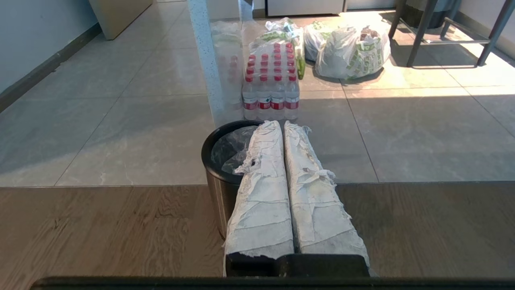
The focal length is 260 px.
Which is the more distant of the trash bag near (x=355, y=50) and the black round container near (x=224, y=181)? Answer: The trash bag
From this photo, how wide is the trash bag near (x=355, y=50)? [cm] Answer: 26.8 cm
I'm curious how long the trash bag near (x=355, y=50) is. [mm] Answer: 382 mm
